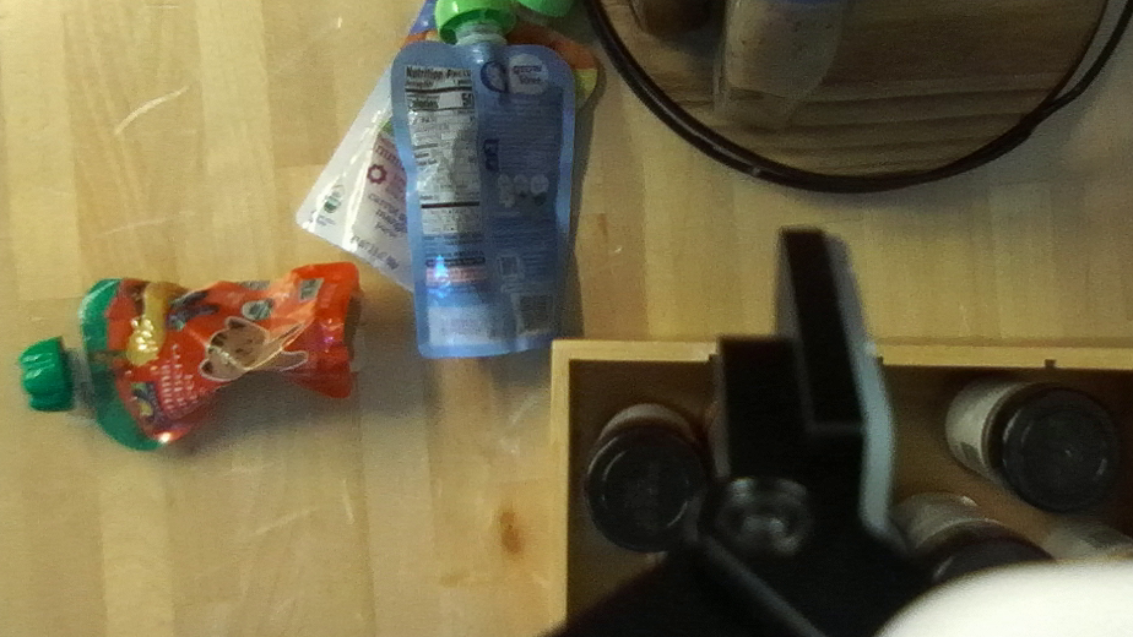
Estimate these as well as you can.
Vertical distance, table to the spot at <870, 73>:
26 millimetres.
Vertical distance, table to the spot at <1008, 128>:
19 millimetres.
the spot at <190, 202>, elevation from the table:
0 millimetres.
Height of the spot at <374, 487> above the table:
0 millimetres.
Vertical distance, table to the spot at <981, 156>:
20 millimetres.
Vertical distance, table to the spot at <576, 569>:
45 millimetres.
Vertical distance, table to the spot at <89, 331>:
21 millimetres.
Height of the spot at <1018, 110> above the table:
22 millimetres.
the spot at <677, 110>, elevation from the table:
21 millimetres.
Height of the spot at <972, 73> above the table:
25 millimetres.
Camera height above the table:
560 millimetres.
